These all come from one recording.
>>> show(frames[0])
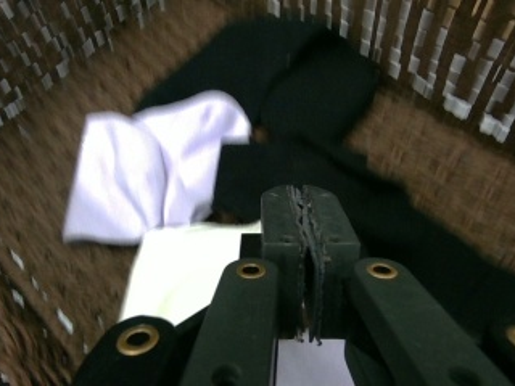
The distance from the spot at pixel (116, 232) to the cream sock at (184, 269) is 50 millimetres.
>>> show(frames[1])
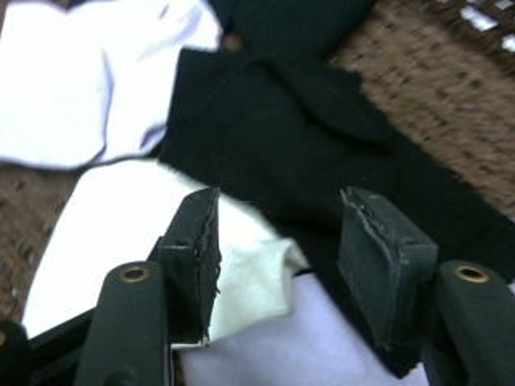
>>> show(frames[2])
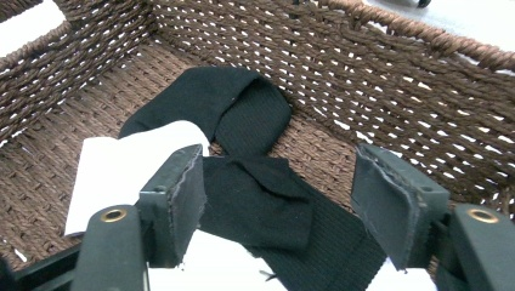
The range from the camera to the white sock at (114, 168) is 214 millimetres.
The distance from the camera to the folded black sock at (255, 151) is 220 millimetres.
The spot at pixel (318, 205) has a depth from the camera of 198 millimetres.
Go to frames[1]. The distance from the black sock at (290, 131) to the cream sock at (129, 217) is 72 millimetres.
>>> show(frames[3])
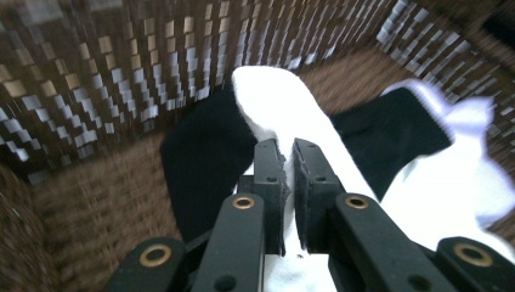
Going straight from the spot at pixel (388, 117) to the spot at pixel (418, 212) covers 86 millimetres.
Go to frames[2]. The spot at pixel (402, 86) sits 184 millimetres from the camera.
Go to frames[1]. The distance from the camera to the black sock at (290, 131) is 130 millimetres.
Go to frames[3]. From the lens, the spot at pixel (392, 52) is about 309 millimetres away.
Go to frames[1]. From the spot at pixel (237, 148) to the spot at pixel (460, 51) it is 123 millimetres.
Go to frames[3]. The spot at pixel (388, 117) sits 239 millimetres from the camera.
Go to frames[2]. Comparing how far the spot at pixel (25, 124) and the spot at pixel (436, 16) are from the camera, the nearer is the spot at pixel (25, 124).
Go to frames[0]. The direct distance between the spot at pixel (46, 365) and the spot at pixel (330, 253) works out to 164 millimetres.
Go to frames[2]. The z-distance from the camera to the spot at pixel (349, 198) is 215 millimetres.
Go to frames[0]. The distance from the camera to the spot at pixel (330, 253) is 77 millimetres.
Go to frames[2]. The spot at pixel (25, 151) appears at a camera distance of 237 millimetres.
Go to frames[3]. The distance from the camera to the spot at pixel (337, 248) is 74 millimetres.
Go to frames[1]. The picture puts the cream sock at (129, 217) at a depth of 138 millimetres.
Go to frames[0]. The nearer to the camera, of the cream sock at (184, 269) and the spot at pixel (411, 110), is the cream sock at (184, 269).
